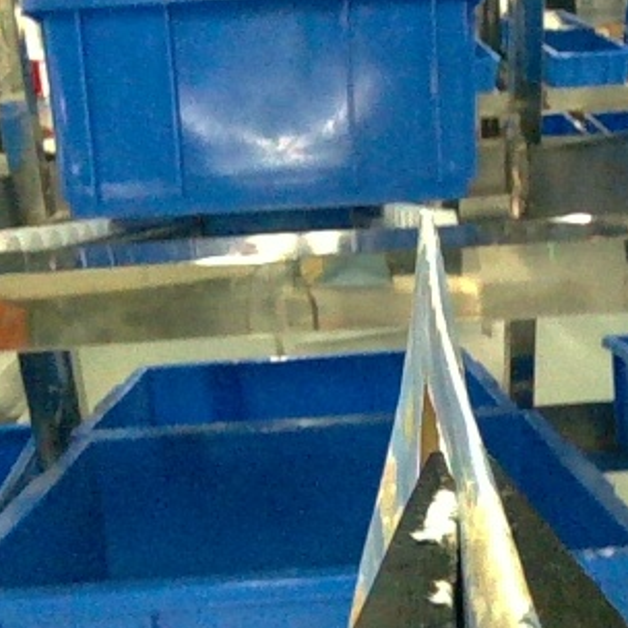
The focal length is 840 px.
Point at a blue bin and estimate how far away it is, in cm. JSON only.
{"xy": [253, 96], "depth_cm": 63.9}
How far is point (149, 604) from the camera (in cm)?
50.2
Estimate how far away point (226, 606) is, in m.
0.51
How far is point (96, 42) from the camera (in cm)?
62.3
